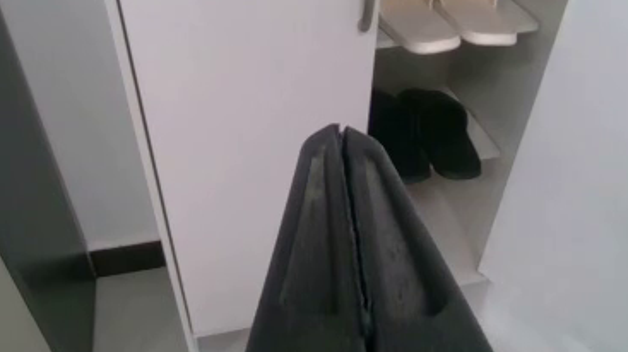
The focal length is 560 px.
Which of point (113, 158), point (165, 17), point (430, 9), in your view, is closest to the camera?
point (165, 17)

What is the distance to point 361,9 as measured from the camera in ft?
1.77

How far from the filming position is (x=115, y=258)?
1057 millimetres

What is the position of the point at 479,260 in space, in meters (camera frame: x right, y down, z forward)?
(0.258, 0.133, 0.903)

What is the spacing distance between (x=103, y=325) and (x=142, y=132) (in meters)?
0.57

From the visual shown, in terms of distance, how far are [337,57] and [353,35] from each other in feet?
0.09

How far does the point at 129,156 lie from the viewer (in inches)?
36.03

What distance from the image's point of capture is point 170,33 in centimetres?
50.4

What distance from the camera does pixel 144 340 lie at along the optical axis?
98.2 cm

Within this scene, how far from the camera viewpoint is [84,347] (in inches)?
35.73

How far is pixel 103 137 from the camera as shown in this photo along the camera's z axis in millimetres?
883

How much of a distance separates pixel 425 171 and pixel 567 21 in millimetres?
259

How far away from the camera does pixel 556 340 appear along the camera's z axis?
1.00 m

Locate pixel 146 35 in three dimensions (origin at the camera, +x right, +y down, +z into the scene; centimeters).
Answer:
(-15.1, -12.6, 49.9)

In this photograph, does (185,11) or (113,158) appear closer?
(185,11)

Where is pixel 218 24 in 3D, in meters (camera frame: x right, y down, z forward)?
(-0.089, -0.138, 0.512)

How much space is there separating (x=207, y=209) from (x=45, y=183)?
1.024 ft

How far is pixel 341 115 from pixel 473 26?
0.18 m

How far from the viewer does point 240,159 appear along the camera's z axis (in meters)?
0.63

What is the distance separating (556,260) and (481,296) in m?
0.20

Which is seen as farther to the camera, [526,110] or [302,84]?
[526,110]

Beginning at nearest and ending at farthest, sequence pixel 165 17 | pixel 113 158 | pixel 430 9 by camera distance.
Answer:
pixel 165 17 < pixel 430 9 < pixel 113 158

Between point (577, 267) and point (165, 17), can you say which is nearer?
point (165, 17)
